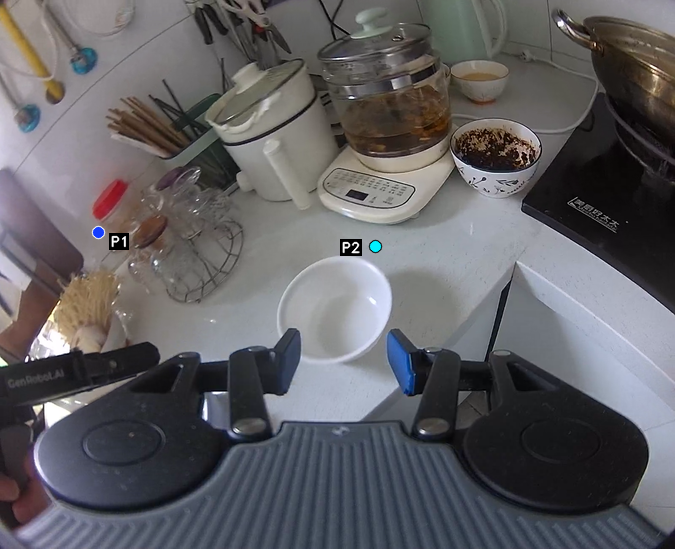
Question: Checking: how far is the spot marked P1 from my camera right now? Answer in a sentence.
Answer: The spot marked P1 is at a depth of 52.8 centimetres.

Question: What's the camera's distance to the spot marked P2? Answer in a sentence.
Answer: The distance between the camera and the spot marked P2 comes out to 38.8 centimetres.

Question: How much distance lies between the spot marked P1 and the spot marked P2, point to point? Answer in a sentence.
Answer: A string stretched from the spot marked P1 to the spot marked P2 would measure 59.3 centimetres.

